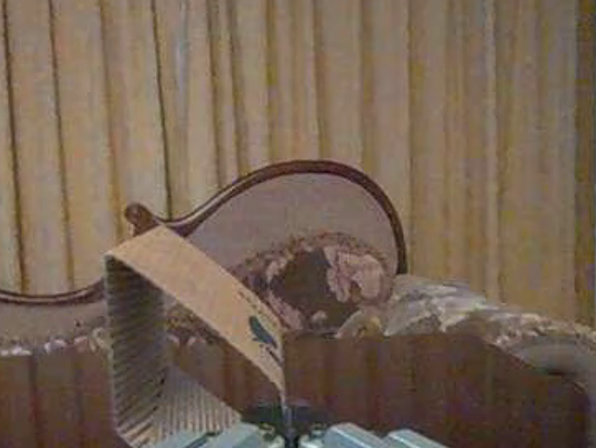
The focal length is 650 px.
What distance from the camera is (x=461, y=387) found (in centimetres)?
59.6

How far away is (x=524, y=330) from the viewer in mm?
1177

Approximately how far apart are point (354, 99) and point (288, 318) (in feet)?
3.803

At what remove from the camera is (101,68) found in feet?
7.692

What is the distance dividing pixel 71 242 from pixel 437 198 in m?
1.421

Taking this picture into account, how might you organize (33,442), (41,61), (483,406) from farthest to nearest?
1. (41,61)
2. (483,406)
3. (33,442)

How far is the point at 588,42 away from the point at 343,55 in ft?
3.138

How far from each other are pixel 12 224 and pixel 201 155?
0.745 metres

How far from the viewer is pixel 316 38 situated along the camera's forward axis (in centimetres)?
249.4

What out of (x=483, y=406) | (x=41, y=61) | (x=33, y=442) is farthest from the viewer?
(x=41, y=61)

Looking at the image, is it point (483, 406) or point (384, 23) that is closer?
point (483, 406)

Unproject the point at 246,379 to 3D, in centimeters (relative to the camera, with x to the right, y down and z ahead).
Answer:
(-5.0, 15.0, 61.0)

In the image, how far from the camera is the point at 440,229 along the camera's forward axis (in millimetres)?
2607

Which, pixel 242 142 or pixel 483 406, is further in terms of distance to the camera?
pixel 242 142

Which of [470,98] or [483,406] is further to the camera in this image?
[470,98]

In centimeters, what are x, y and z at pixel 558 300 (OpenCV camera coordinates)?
(105.1, 31.3, 266.3)

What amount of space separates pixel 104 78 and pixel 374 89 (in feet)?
3.329

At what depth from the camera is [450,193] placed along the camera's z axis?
8.525 feet

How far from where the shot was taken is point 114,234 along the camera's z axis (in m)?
2.370

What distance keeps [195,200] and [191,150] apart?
0.601 feet

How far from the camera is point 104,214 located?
2.381 m

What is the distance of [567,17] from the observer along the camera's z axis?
2628 millimetres

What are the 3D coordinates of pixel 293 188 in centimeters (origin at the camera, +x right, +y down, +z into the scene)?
(-1.4, -10.3, 193.3)
